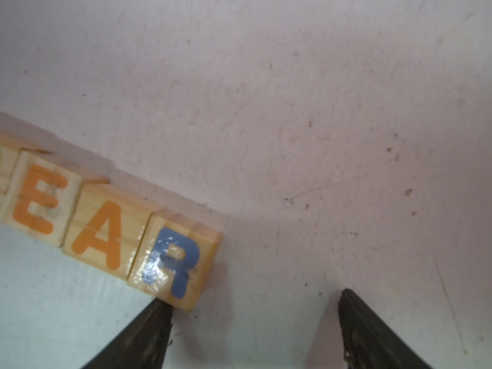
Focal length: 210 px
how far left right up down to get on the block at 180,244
Move 0.035 m left and 0.027 m up to align with the block at 180,244.
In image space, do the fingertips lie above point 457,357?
Yes.
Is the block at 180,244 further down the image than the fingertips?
No.
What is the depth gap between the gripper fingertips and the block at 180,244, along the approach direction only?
It's 0.005 m.
